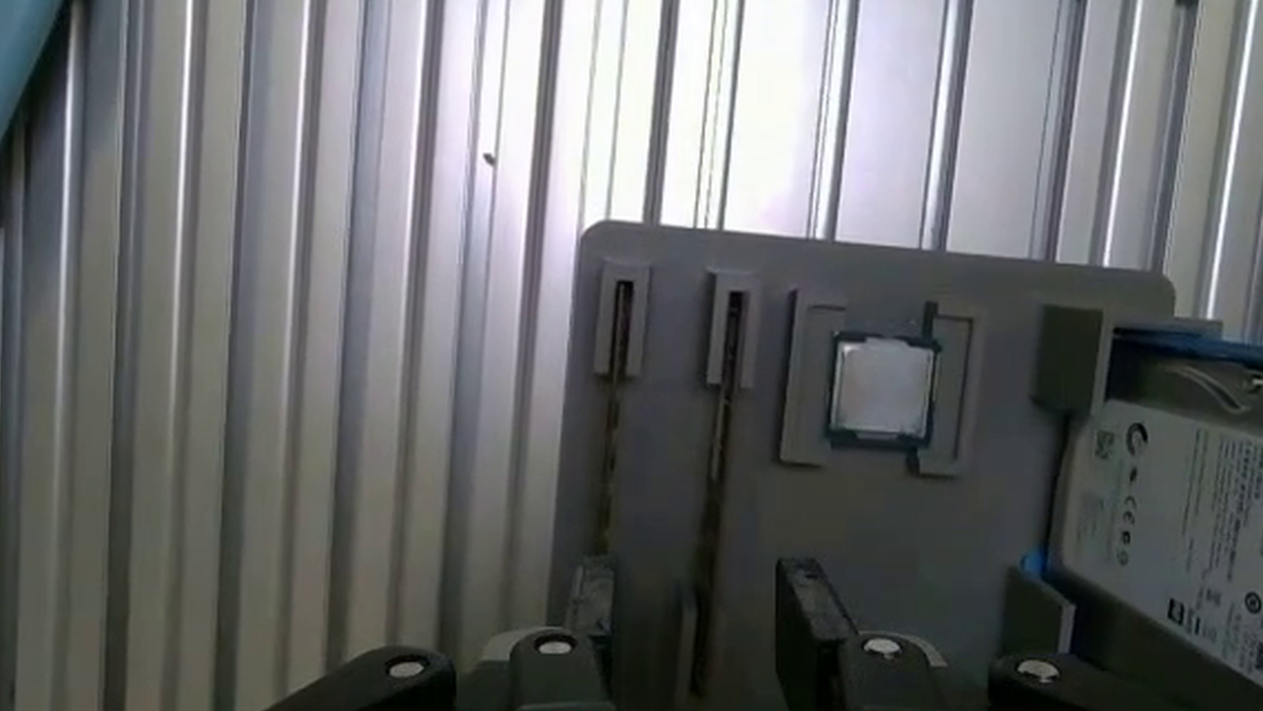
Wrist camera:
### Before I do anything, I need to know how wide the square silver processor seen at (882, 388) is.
Best guess: 3.3 cm.

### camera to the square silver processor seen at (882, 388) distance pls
Estimated at 29.0 cm.

